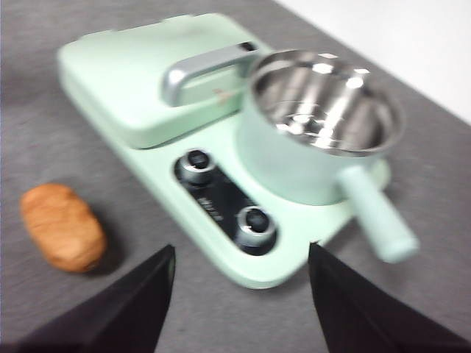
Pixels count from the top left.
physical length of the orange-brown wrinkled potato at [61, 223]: 0.09 m.
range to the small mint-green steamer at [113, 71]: 0.36 m.
